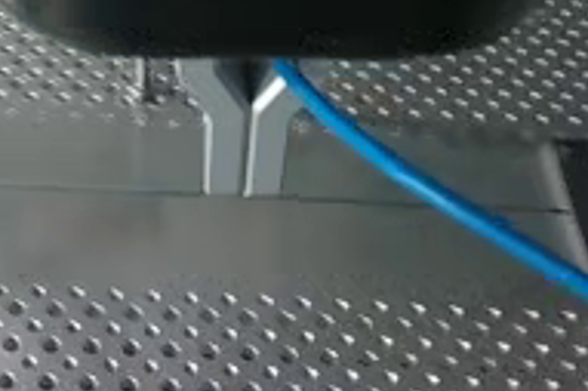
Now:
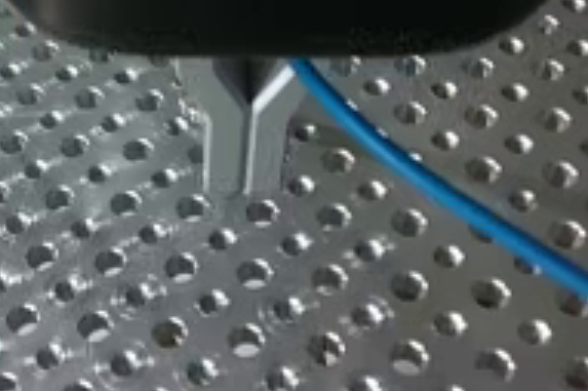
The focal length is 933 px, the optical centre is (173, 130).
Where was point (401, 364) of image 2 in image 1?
out of view
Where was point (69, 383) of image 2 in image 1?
out of view
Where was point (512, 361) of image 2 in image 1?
out of view
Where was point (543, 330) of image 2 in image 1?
out of view
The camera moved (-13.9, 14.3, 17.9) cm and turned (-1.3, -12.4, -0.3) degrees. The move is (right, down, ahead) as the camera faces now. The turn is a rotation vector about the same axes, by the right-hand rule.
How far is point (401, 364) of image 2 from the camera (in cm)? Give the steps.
Match in image 1: out of view, so can't triangulate
Depth by eye ~ 23.5 cm
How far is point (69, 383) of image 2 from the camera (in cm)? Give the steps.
Match in image 1: out of view, so can't triangulate
Depth by eye ~ 23.8 cm
